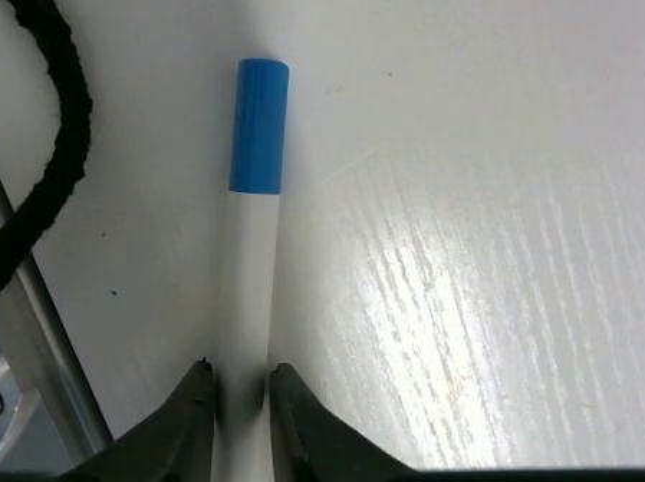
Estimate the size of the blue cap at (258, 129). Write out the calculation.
Real size ≈ 3.0 cm
Edges: (254, 193), (264, 59)
Size in pixels = √((264 − 254)² + (193 − 59)²) = 134 px
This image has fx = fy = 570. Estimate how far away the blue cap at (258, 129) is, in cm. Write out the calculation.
Depth = focal length × real size ÷ size in pixels = 570 × 3.0 ÷ 134 = 12.8 cm
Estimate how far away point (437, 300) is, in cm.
14.4
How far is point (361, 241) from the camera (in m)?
0.14
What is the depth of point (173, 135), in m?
0.14
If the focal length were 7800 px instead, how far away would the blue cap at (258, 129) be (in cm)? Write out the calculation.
Depth = focal length × real size ÷ size in pixels = 7800 × 3.0 ÷ 134 = 174.6 cm
